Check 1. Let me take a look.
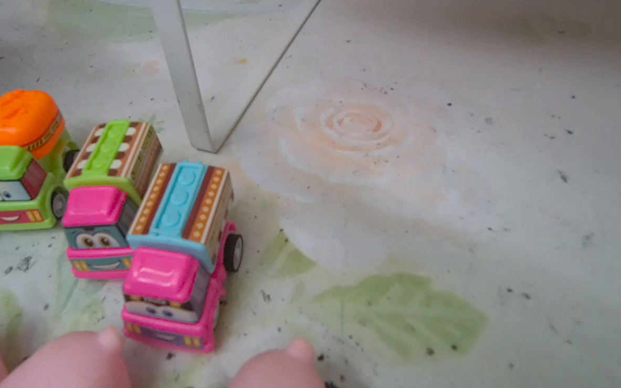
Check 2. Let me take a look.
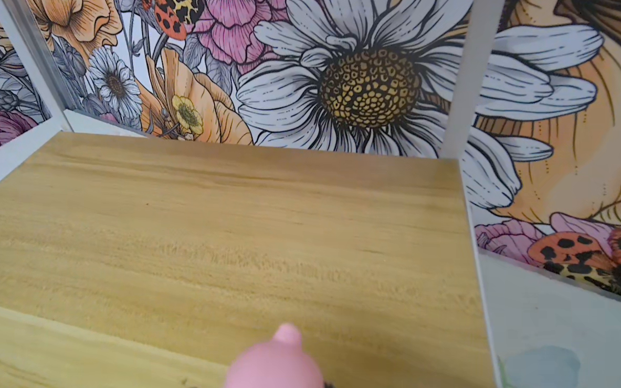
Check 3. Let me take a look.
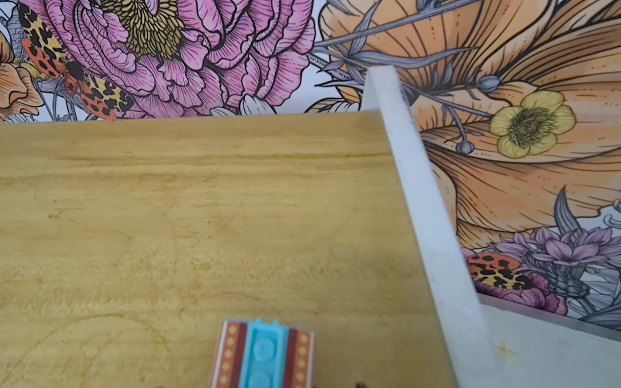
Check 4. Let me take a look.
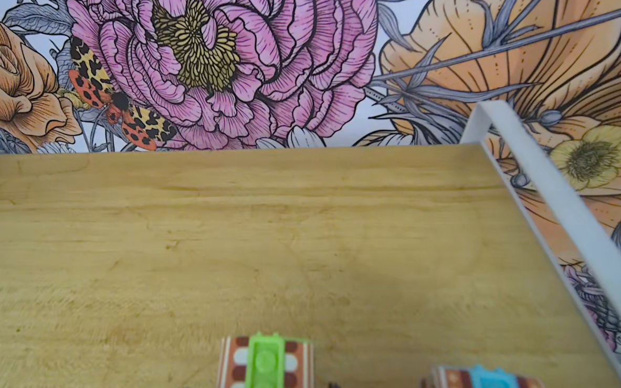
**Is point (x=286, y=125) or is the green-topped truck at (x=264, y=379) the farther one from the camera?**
Point (x=286, y=125)

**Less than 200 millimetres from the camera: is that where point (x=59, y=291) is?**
Yes

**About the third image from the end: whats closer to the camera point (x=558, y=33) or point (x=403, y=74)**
Point (x=558, y=33)

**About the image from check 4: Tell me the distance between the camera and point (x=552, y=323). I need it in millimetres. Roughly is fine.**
140 millimetres

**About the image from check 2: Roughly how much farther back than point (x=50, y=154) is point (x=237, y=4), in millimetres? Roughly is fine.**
142 millimetres

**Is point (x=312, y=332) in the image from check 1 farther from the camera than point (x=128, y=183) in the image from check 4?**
No

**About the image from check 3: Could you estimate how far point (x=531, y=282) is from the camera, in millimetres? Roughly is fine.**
490 millimetres

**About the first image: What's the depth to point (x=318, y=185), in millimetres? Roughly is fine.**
155 millimetres

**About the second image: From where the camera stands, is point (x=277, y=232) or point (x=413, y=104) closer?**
Point (x=277, y=232)

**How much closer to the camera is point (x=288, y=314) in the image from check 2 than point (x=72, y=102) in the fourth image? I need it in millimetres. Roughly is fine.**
307 millimetres

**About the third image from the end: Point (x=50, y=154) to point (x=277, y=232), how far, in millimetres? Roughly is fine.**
192 millimetres

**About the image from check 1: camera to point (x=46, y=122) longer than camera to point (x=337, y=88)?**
No

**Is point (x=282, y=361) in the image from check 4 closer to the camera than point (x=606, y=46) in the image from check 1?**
Yes

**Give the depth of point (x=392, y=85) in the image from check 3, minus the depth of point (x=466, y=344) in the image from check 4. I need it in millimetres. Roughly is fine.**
37 millimetres

